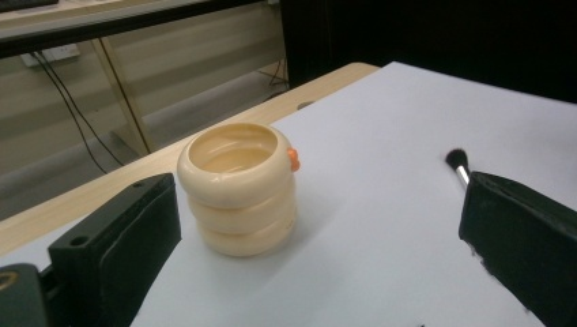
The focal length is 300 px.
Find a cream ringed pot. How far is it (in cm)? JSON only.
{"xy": [238, 185], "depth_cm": 22.7}
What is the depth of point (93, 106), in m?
1.241
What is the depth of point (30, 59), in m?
1.033
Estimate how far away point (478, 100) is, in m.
0.498
